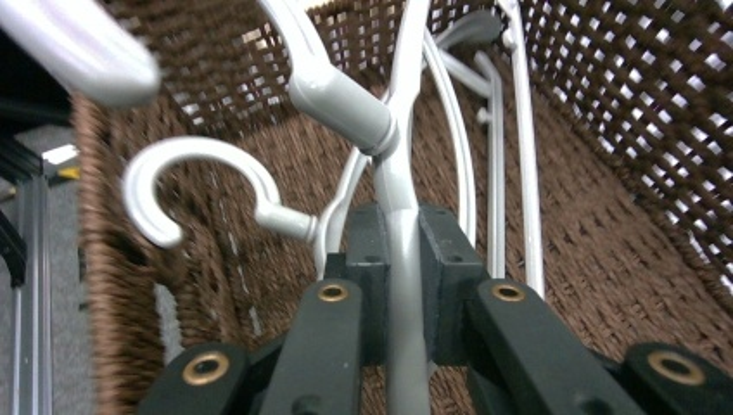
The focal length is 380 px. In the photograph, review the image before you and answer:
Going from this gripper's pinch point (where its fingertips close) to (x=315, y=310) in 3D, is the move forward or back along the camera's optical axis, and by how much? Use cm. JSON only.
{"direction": "back", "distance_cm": 4.7}

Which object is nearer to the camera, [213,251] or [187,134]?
[213,251]

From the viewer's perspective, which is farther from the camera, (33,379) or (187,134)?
(33,379)

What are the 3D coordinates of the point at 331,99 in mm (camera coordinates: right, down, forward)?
(-8, -24, 83)

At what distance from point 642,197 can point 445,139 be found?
0.128 meters

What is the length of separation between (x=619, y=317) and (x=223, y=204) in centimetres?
24.6

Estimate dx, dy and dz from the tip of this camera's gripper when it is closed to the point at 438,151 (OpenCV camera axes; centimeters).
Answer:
(4.0, -4.6, 14.5)

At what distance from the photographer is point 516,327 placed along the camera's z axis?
0.200 feet

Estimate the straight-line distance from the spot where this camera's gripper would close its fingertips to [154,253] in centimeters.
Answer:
9.5

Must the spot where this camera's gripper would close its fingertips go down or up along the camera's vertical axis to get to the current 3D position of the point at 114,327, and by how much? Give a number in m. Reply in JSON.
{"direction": "down", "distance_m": 0.028}

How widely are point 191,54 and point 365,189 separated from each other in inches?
5.40

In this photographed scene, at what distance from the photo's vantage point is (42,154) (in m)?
1.121

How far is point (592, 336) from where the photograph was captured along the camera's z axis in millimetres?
199

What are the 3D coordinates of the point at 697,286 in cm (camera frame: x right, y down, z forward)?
(18.4, 4.4, 20.7)

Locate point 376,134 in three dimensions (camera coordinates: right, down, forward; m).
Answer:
(0.002, -0.019, 0.095)

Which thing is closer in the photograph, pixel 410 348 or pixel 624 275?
pixel 410 348

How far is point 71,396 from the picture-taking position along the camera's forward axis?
0.794 metres

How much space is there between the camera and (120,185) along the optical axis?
0.143 m

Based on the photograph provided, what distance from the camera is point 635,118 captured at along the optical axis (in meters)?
0.218

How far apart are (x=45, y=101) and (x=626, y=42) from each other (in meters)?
1.274

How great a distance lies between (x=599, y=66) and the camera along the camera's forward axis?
0.228 metres

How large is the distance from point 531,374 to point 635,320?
19.7 cm

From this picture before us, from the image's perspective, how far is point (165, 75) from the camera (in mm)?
234

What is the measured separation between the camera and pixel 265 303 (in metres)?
0.220

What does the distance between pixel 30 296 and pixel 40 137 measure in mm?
553

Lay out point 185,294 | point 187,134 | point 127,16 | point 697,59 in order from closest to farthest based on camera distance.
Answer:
point 185,294 → point 697,59 → point 127,16 → point 187,134

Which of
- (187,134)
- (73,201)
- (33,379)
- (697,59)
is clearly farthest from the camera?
(73,201)
